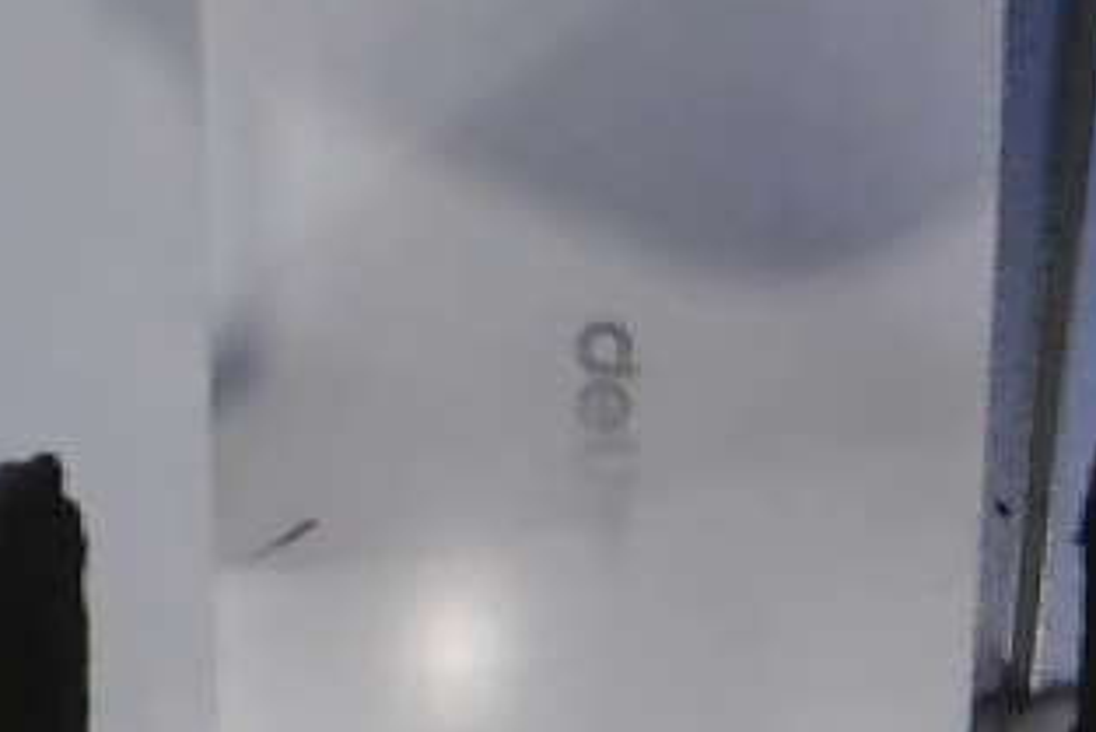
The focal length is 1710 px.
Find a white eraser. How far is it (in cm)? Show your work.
Pixel: (607, 127)
Opposite edges: (211, 334), (989, 334)
Size in pixels = 989 - 211 = 778 px
Physical size ≈ 6.2 cm
Depth = focal length · physical size / size in pixels = 1710 · 6.2 / 778 = 13.6 cm
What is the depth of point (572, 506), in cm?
13.8
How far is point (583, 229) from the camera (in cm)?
13.5
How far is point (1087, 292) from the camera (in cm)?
17.3
